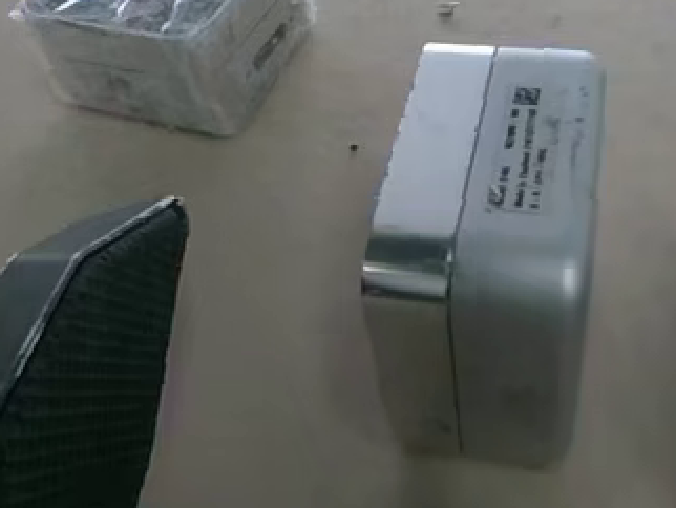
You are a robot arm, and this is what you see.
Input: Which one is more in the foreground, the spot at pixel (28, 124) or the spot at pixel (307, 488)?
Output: The spot at pixel (307, 488) is in front.
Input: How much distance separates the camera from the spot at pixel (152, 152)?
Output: Roughly 15.1 centimeters from the viewpoint.
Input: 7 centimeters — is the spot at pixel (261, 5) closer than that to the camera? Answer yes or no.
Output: no
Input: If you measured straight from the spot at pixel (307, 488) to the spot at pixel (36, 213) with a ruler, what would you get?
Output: Around 7.2 centimeters, point to point.
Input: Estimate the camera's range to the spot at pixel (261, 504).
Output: Depth: 10.3 centimeters.
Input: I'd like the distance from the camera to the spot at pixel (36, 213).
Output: It's roughly 14.5 centimeters from the lens.
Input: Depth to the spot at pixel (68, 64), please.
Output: Estimated at 15.2 centimeters.
